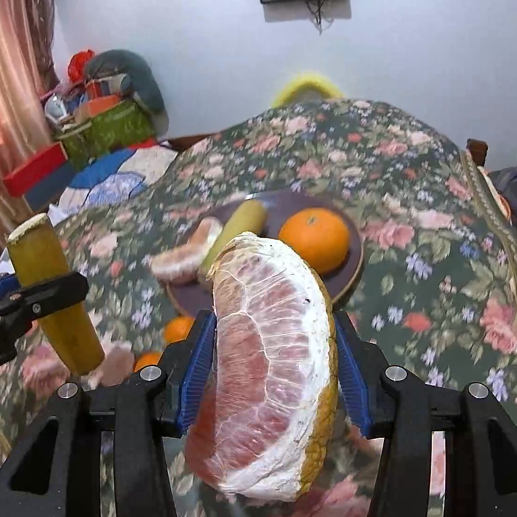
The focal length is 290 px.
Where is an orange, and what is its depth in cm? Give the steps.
Position in the image: (316, 233)
Opposite edges: (294, 214), (344, 258)
Apparent span = √((344 − 294)² + (258 − 214)²) = 67 px
Real span ≈ 5.9 cm
Distance from the camera = focal length × real span ÷ apparent span = 290 × 5.9 ÷ 67 = 25.5 cm
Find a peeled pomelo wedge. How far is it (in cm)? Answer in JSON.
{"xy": [259, 435], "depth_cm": 8.0}
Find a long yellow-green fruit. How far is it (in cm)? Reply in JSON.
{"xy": [36, 254], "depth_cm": 12.1}
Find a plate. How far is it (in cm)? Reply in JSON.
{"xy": [189, 298], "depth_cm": 25.5}
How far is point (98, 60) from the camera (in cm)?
121.9
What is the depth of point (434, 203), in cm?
34.3
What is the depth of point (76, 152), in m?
1.354
